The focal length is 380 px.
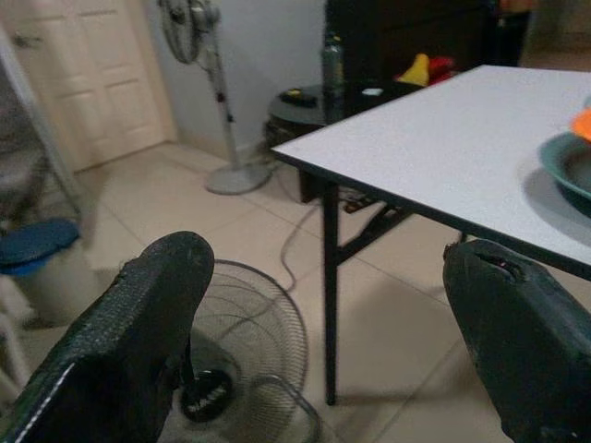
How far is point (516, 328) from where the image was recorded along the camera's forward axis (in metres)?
0.069

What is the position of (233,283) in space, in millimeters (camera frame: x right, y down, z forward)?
(-126, 116, 708)

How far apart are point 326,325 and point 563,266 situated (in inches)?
19.87

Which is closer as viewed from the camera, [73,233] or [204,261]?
[204,261]

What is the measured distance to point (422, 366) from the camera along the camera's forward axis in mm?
980

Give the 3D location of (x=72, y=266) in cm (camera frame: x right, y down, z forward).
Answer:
(-68.7, 13.4, 113.0)

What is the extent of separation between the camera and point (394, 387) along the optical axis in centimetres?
94.2

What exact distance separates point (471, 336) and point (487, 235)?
306 mm

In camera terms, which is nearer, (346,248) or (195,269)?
(195,269)

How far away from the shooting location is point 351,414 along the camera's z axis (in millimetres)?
894

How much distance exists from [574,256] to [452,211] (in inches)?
4.36

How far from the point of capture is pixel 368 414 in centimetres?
89.0

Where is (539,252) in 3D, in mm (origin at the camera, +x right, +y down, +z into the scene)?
(208, 27, 327)

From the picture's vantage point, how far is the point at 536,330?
64 mm

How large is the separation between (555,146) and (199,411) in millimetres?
630

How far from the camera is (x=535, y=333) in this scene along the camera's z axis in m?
0.065

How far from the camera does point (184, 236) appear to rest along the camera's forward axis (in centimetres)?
9.3

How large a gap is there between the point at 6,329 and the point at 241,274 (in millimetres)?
816

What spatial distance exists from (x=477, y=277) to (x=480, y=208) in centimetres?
33.7

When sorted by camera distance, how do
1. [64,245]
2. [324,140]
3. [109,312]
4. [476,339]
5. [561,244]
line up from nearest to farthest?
[109,312] → [476,339] → [561,244] → [324,140] → [64,245]

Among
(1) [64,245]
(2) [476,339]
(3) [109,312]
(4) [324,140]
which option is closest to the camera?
(3) [109,312]

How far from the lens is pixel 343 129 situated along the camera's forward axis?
62.8 centimetres

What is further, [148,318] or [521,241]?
[521,241]
